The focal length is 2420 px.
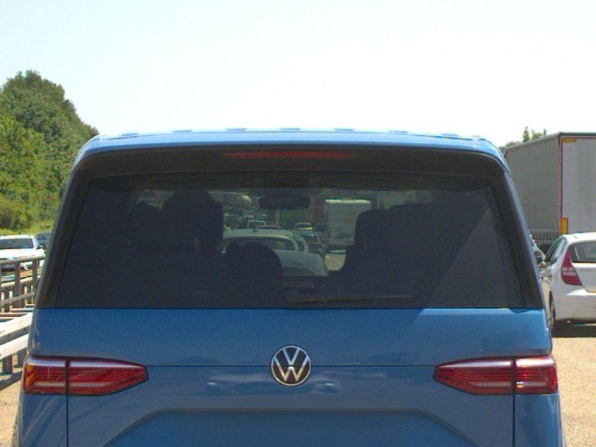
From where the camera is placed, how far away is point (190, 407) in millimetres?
7722

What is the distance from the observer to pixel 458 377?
7.70m

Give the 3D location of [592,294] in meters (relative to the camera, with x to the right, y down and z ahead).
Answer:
(4.16, 0.99, 34.20)

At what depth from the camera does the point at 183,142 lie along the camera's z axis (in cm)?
805

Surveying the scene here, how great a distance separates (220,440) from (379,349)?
58 centimetres

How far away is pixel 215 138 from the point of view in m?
8.06

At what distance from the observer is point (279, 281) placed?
784 centimetres

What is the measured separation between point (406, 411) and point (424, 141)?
1087 millimetres

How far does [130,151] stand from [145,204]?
207 millimetres

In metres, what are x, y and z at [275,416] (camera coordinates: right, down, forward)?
(-0.07, 0.61, 7.68)

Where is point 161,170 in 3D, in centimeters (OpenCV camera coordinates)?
(-44, -17, 784)

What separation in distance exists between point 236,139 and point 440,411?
1.21 metres

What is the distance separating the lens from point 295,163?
7837 millimetres

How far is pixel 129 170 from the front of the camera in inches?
312

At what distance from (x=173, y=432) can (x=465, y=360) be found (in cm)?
96

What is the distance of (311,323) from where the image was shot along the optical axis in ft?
25.2

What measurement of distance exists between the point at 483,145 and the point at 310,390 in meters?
1.30

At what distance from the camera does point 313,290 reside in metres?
7.78
